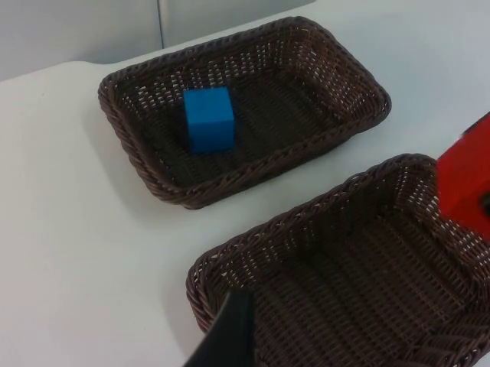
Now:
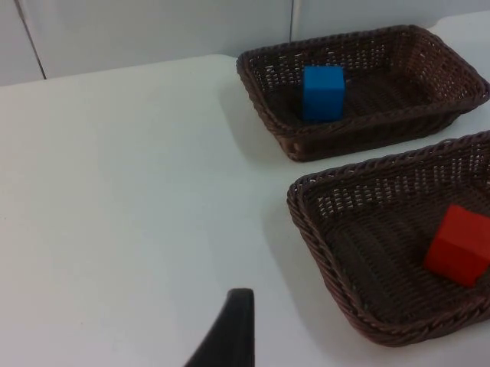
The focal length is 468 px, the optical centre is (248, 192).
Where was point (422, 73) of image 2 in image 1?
[314, 73]
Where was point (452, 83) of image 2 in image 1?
[347, 89]
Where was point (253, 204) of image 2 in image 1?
[148, 279]
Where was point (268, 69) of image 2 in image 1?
[140, 92]
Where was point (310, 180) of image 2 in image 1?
[211, 258]
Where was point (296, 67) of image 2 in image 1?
[174, 84]
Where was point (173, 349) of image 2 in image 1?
out of view
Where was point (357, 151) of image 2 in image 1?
[257, 185]
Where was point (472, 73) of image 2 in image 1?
[369, 79]
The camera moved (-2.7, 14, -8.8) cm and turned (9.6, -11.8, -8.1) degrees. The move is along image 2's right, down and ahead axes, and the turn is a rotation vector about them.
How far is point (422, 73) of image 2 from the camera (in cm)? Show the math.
Same point in image 1: (314, 73)
Lens distortion: small
Without the rotation = (314, 73) rotated by (-9.6, 11.8, 8.1) degrees = (425, 167)
Parallax in y = 167 - 73 = 94 px
Pixels from centre = 167 - 192 = -25 px
Depth = (focal length * move down - pixels from centre * move ahead) / parallax = (468 * 14 - (-25) * (-8.8)) / 94 = (6552 - 220) / 94 = 6332 / 94 = 67.4 cm
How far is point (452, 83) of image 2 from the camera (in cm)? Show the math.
Same point in image 1: (347, 89)
Lens distortion: small
Without the rotation = (347, 89) rotated by (-9.6, 11.8, 8.1) degrees = (459, 187)
Parallax in y = 187 - 83 = 104 px
Pixels from centre = 187 - 192 = -5 px
Depth = (focal length * move down - pixels from centre * move ahead) / parallax = (468 * 14 - (-5) * (-8.8)) / 104 = (6552 - 44) / 104 = 6508 / 104 = 62.6 cm
